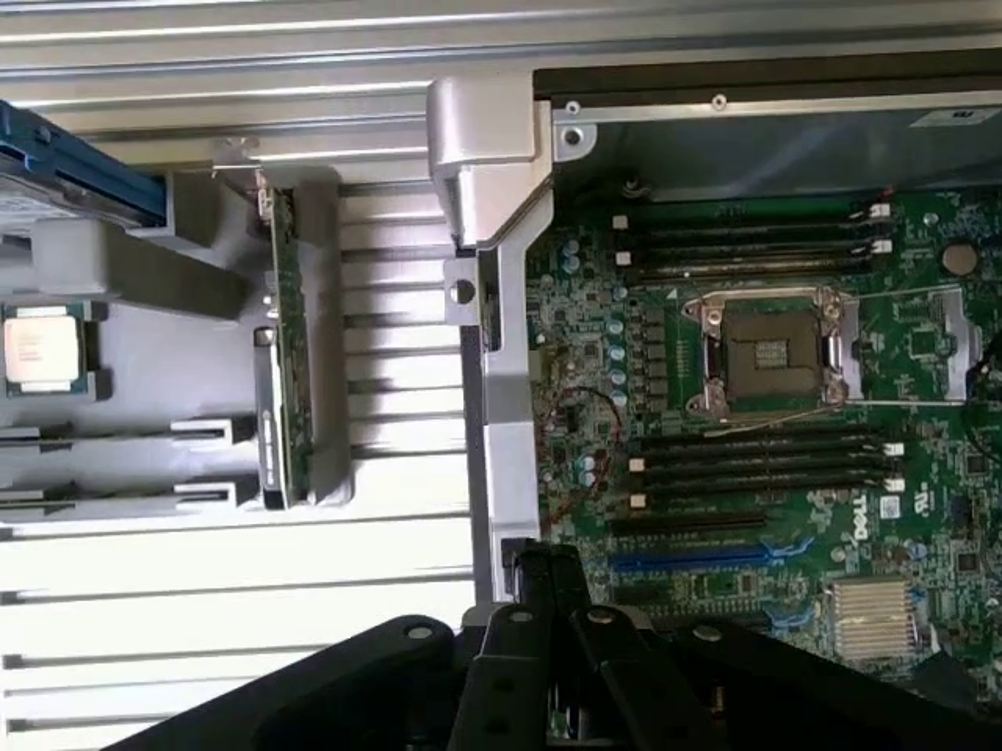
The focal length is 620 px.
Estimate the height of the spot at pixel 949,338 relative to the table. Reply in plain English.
Its height is 1.8cm.
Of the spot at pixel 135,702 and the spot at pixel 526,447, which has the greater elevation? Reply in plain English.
It's the spot at pixel 526,447.
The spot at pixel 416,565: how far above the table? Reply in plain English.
It's 0.0cm up.
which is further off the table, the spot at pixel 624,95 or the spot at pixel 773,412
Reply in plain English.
The spot at pixel 624,95 is higher.
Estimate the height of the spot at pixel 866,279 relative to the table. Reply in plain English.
It's 1.9cm up.
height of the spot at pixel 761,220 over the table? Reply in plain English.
It's 2.0cm up.
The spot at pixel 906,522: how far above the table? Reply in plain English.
It's 1.7cm up.
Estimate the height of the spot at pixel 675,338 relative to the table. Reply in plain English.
Its height is 1.8cm.
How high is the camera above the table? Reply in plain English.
The camera is at 37.9cm.
